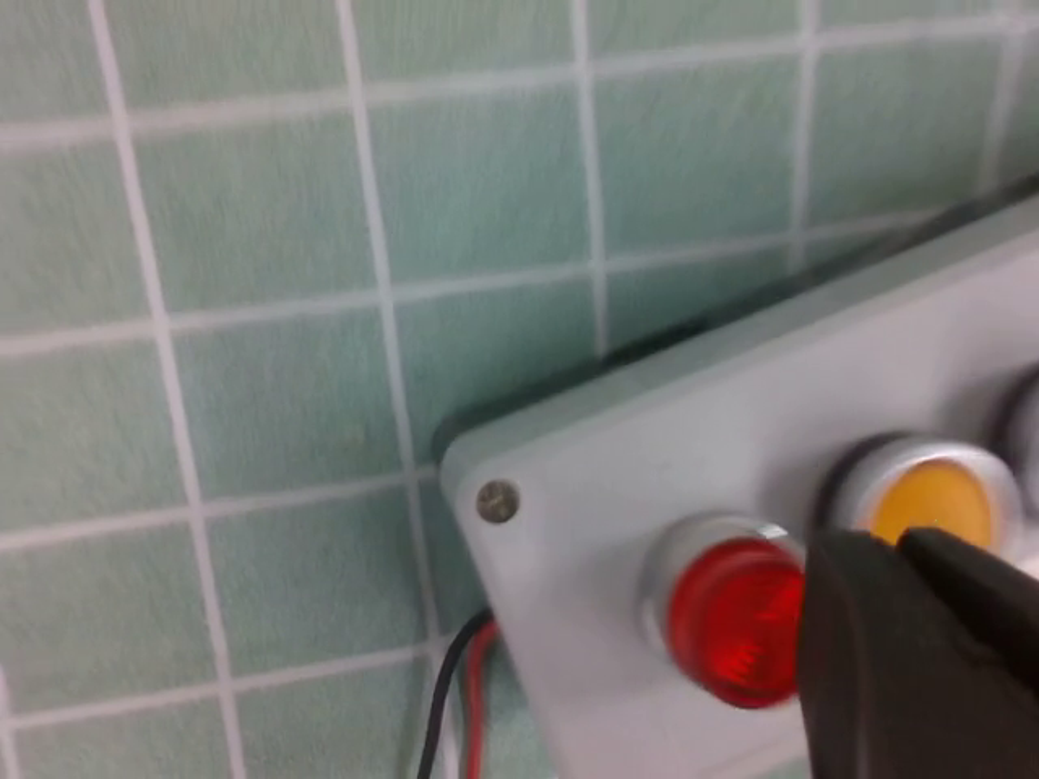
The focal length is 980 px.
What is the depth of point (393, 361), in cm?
21.5
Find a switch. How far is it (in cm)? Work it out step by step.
Position in the image: (739, 617)
Endpoints: (715, 696), (728, 515)
Size in the image = √((728 - 715)² + (696 - 515)²) = 181 px
True size ≈ 2.8 cm
Depth = focal length × true size / size in the image = 980 × 2.8 / 181 = 15.2 cm
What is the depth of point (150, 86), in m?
0.199
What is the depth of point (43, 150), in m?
0.199
